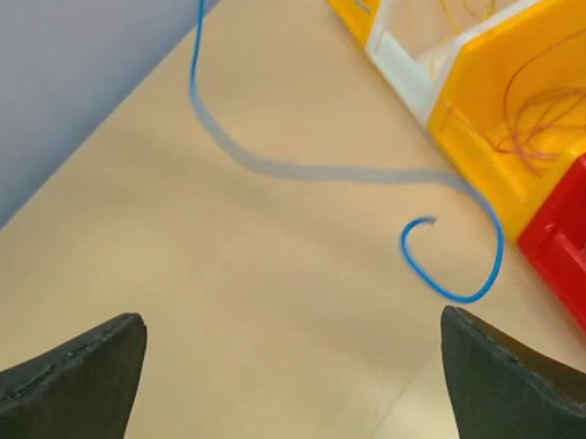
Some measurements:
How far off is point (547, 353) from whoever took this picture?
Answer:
Around 29.3 centimeters.
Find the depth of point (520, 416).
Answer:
Depth: 9.2 centimeters.
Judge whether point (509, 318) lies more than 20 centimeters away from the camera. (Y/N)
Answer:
Y
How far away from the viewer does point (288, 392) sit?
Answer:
34.6 centimeters from the camera.
